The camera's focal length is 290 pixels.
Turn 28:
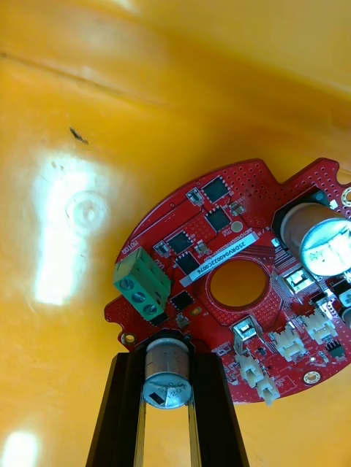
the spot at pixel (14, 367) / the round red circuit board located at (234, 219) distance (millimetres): 123
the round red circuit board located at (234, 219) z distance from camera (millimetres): 96
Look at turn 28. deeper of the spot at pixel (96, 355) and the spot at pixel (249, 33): spot at pixel (96, 355)
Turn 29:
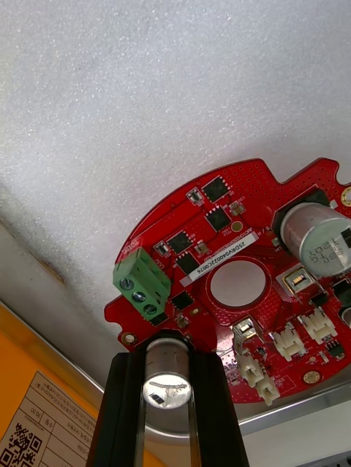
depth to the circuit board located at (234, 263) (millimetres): 106
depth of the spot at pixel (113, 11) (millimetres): 90
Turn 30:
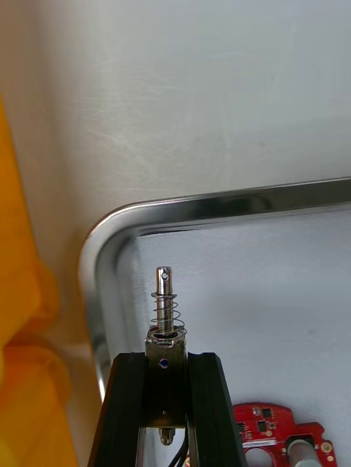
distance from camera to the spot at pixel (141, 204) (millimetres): 139
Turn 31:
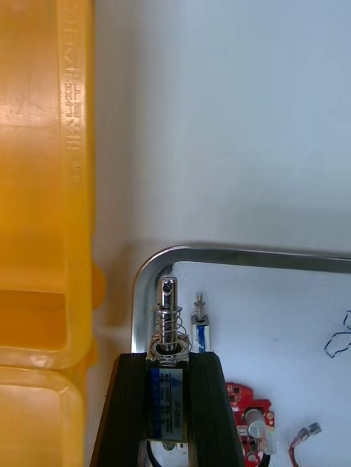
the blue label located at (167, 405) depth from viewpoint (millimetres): 92
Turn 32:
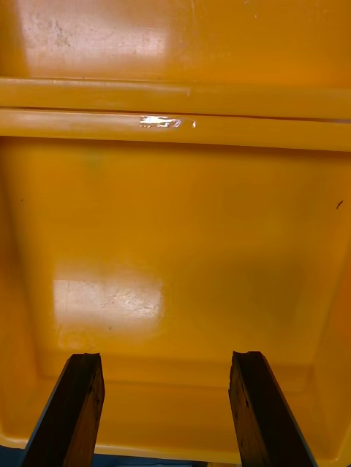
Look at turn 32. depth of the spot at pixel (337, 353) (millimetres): 266
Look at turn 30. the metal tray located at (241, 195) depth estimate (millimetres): 131
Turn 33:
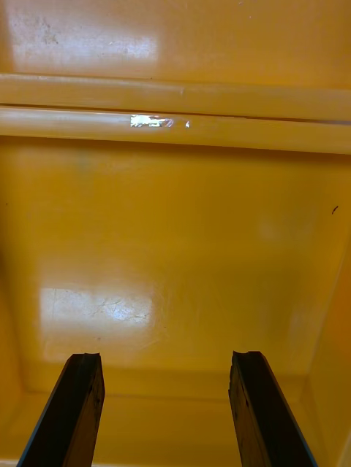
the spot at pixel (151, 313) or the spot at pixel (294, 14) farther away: spot at pixel (151, 313)
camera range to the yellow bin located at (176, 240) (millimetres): 244
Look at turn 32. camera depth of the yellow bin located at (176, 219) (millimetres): 248
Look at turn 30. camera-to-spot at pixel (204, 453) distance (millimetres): 64
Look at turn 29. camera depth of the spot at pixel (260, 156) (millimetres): 105
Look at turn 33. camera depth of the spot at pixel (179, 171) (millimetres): 224
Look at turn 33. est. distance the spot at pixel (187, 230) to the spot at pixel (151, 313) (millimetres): 89
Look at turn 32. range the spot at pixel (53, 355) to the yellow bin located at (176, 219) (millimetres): 209
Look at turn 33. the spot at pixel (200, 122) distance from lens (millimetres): 151
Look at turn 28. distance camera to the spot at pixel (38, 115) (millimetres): 105
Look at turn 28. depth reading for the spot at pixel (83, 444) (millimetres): 149
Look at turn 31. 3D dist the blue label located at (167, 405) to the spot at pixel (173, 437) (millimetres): 11
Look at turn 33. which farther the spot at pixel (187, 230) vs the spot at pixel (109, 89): spot at pixel (187, 230)
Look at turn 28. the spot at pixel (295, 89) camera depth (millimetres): 105
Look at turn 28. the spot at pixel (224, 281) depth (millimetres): 103
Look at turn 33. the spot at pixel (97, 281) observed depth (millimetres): 260
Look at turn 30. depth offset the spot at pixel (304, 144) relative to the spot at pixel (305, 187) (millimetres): 28
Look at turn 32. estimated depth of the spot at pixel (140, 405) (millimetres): 302
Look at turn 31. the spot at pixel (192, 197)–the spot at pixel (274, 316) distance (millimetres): 124
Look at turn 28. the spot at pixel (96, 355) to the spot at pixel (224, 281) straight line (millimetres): 74
